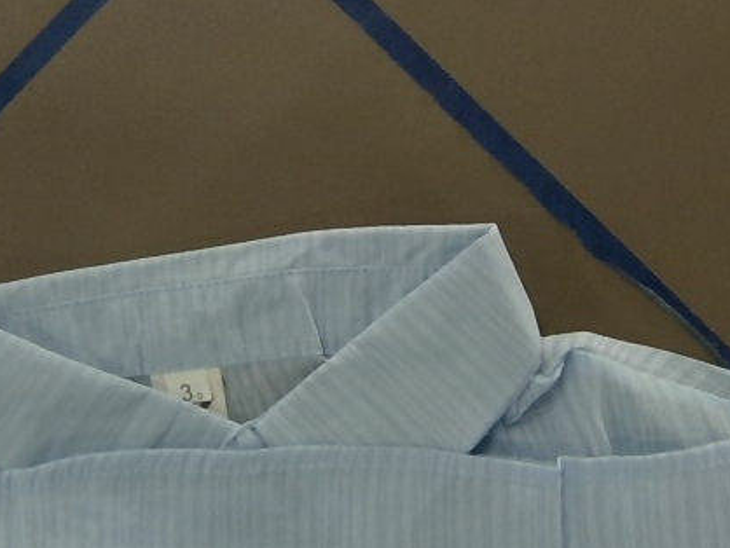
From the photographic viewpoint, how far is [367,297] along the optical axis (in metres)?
0.279

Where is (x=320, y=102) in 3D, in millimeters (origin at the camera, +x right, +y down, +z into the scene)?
(-16, -60, 280)

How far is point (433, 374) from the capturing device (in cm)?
27.5

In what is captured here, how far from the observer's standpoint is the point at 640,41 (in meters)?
0.274

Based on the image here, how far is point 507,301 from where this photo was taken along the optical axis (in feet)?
0.877

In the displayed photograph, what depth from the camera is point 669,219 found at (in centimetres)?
27.5

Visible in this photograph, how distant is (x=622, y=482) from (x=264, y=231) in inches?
5.68

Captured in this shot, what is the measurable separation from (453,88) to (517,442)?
122mm

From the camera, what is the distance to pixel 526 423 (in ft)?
0.907

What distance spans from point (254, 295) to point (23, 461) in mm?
101

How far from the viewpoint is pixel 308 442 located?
0.280 meters

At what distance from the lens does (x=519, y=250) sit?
0.913ft

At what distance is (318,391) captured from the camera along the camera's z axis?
0.280 meters

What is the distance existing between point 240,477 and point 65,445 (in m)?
0.064

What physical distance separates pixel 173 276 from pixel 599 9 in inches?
6.82

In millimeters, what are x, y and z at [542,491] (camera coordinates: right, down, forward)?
(58, 71, 274)

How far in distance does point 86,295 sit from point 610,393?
18.1 centimetres

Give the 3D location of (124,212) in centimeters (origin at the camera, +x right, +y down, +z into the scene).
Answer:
(-8.6, -2.2, 28.3)
